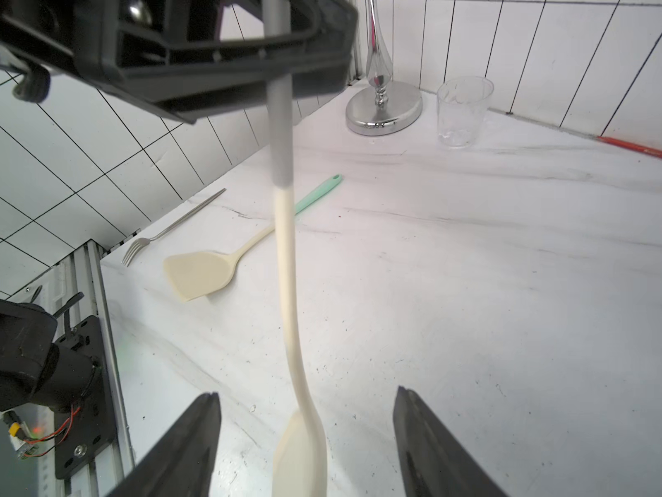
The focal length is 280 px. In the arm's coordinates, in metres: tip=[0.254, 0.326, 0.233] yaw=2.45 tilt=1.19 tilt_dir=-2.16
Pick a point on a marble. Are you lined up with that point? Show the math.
Marble: pixel (504, 270)
Where the gripper would land if lowered straight down: (362, 470)
Gap right in the picture ≈ 0.186 m
Gap up in the picture ≈ 0.171 m
Picture right, in the arm's axes = (cos(yaw), sin(yaw)) = (cos(2.45), sin(2.45)) = (-0.770, 0.638)
Picture up, in the arm's axes = (-sin(yaw), cos(yaw)) = (-0.638, -0.770)
Move = gap right * picture right + gap up * picture up = 0.186 * (-0.770, 0.638) + 0.171 * (-0.638, -0.770) = (-0.252, -0.013) m
New position = tip + move = (0.254, 0.326) + (-0.252, -0.013) = (0.002, 0.313) m
Length of the move = sqrt((-0.252)^2 + (-0.013)^2) = 0.252 m
Lined up (within 0.02 m)? 0.252 >= 0.02, so no
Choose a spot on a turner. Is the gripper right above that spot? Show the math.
Turner: pixel (198, 271)
Where the gripper would land if lowered straight down: (362, 470)
Gap right in the picture ≈ -0.209 m
Gap up in the picture ≈ 0.219 m
Picture right, in the arm's axes = (cos(yaw), sin(yaw)) = (cos(2.45), sin(2.45)) = (-0.770, 0.638)
Picture up, in the arm's axes = (-sin(yaw), cos(yaw)) = (-0.638, -0.770)
Move = gap right * picture right + gap up * picture up = -0.209 * (-0.770, 0.638) + 0.219 * (-0.638, -0.770) = (0.021, -0.302) m
New position = tip + move = (0.254, 0.326) + (0.021, -0.302) = (0.275, 0.024) m
Length of the move = sqrt(0.021^2 + (-0.302)^2) = 0.303 m
Lined up (within 0.02 m)? 0.303 >= 0.02, so no
